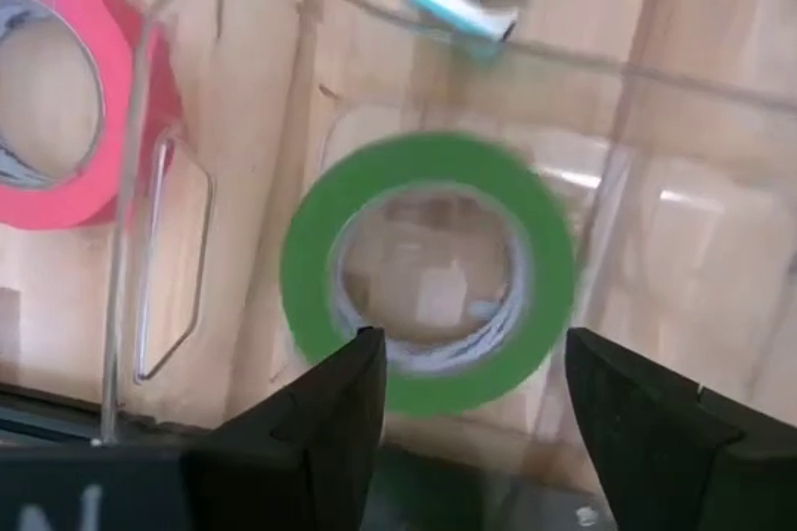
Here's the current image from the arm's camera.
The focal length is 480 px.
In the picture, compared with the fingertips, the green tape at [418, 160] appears higher.
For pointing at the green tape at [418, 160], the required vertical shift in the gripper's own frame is up.
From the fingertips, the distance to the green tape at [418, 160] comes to 9.7 centimeters.
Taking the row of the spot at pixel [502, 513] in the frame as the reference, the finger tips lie above it.
